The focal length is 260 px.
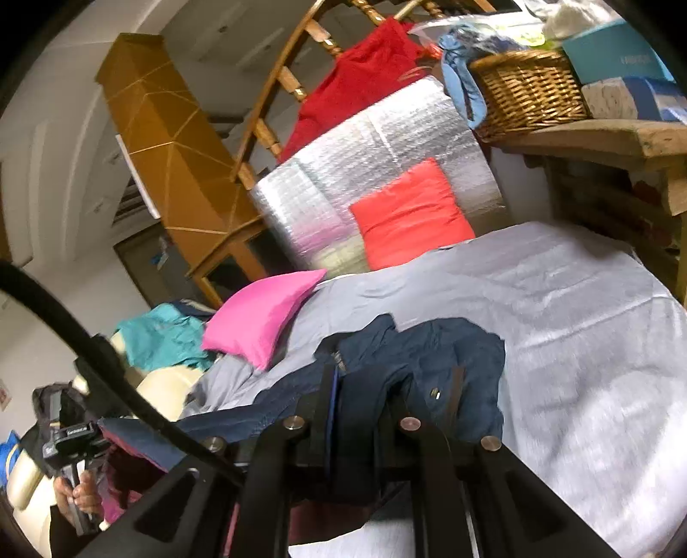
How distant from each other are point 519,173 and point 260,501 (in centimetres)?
114.4

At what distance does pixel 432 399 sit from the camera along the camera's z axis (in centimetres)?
28.1

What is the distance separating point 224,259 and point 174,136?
2.273 feet

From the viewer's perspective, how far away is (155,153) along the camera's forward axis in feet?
2.930

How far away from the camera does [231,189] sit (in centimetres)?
113.2

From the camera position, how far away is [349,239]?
115.8 cm

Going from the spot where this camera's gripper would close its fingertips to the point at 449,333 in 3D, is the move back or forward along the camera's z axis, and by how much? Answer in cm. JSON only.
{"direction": "forward", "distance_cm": 24.8}

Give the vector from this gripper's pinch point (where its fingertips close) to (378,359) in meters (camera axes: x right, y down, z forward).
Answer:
(0.053, 0.061, 0.310)

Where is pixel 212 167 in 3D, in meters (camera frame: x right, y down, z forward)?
(-0.664, -0.663, 1.053)

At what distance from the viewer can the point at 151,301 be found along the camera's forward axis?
11.742ft

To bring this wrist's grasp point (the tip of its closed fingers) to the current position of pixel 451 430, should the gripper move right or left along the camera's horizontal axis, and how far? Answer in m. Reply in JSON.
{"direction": "right", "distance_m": 0.106}

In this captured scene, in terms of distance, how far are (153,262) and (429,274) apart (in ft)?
15.891

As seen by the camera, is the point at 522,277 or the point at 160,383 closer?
the point at 522,277

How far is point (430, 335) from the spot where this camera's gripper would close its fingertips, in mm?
306

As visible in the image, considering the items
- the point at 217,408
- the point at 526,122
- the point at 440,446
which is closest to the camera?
the point at 440,446

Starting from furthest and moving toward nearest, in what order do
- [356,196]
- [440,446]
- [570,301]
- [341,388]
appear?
[356,196] > [570,301] > [341,388] > [440,446]

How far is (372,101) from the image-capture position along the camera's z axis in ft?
2.601

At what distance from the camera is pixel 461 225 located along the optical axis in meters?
0.791

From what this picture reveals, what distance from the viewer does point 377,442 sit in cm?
7.6

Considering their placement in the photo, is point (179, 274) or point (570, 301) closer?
point (570, 301)

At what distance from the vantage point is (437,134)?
789 mm

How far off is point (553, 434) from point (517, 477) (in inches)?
9.26

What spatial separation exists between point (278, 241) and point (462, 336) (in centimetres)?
107.7

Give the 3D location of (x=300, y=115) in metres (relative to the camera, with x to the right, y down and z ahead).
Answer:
(-0.195, -0.784, 0.891)

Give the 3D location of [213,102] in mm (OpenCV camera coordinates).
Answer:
(-1696, -2534, 2305)

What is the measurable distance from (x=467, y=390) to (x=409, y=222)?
28.50 inches

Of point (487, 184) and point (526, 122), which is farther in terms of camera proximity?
point (487, 184)
